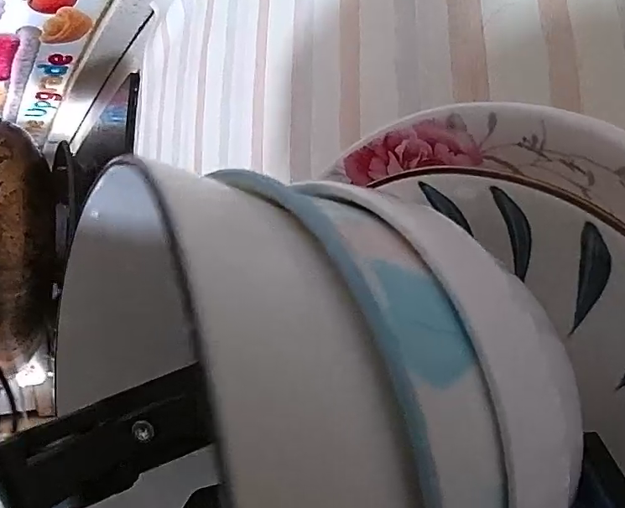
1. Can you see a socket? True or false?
false
